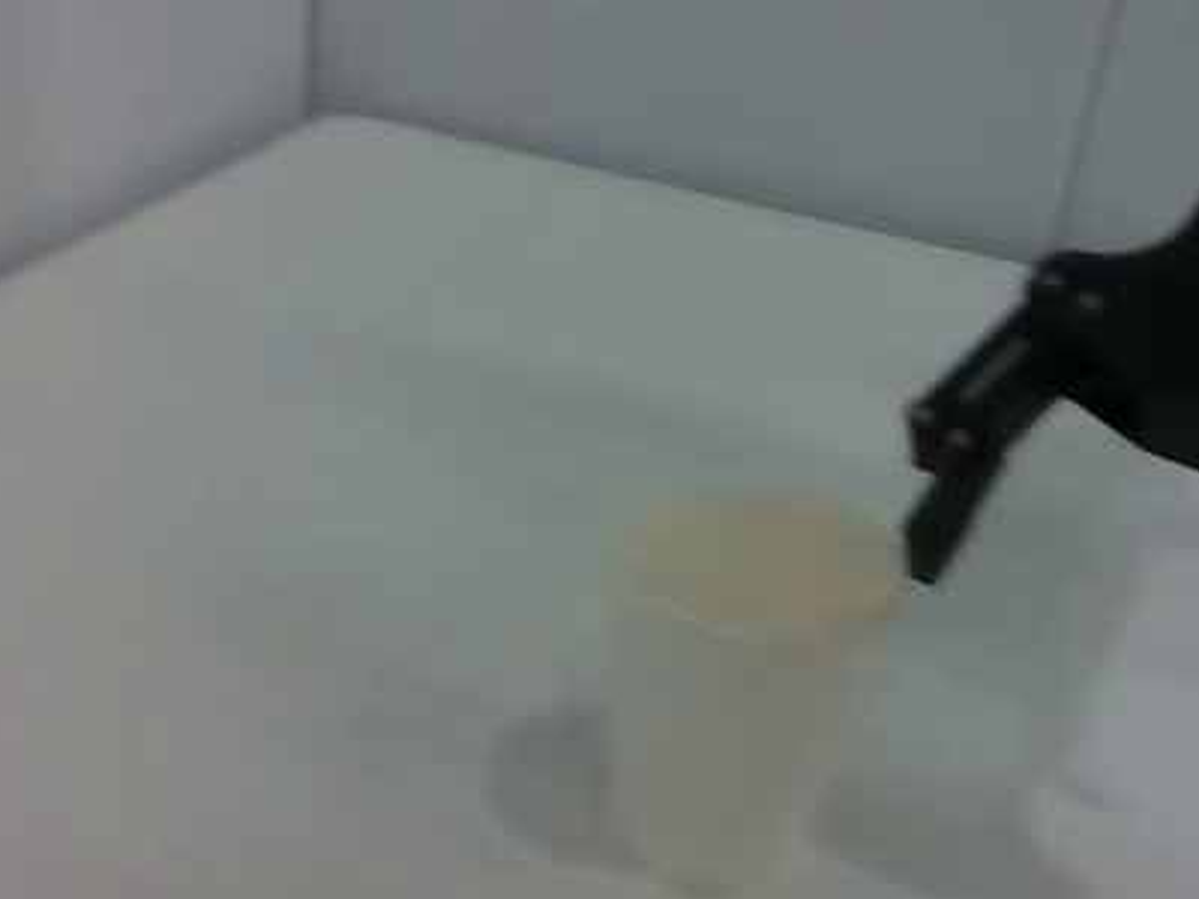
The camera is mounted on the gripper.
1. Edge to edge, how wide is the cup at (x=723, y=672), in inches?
2 in
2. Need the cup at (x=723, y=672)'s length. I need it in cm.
10 cm
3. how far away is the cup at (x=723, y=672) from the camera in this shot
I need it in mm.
409 mm
